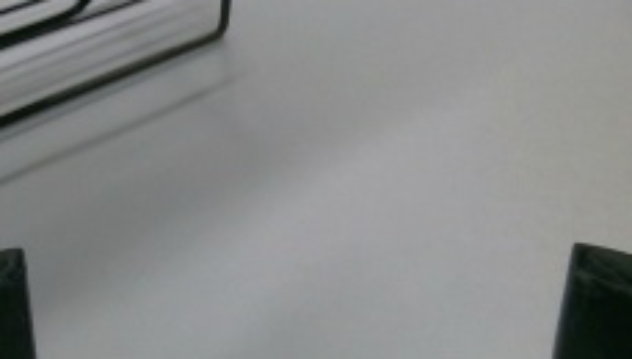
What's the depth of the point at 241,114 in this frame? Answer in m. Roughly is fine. The depth is 0.24 meters.
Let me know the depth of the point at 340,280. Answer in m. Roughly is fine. Roughly 0.19 meters.
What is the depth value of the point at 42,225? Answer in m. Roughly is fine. Depth: 0.19 meters.
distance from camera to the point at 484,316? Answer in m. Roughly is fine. It's about 0.19 meters away.
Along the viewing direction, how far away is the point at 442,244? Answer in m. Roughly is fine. The depth is 0.21 meters.
